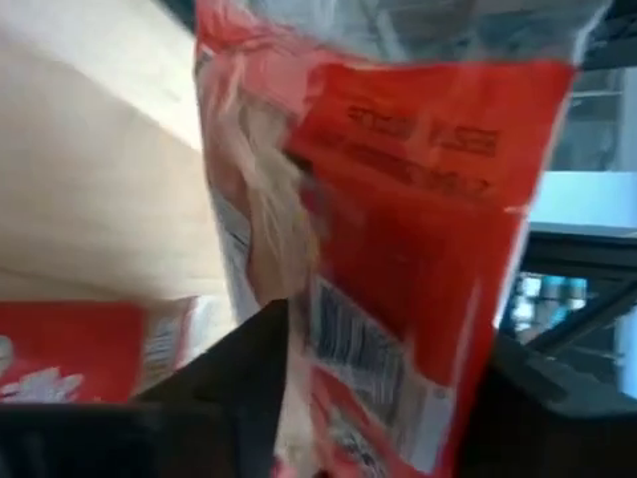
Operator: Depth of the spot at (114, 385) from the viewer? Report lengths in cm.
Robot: 14.7 cm
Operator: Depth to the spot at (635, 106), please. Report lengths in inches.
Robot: 132.8 in
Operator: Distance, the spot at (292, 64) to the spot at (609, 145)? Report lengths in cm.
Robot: 416.2 cm
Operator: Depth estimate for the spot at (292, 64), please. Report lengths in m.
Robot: 0.083 m
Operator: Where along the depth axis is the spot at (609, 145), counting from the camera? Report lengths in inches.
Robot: 136.0 in
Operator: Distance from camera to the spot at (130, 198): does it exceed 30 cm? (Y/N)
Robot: N
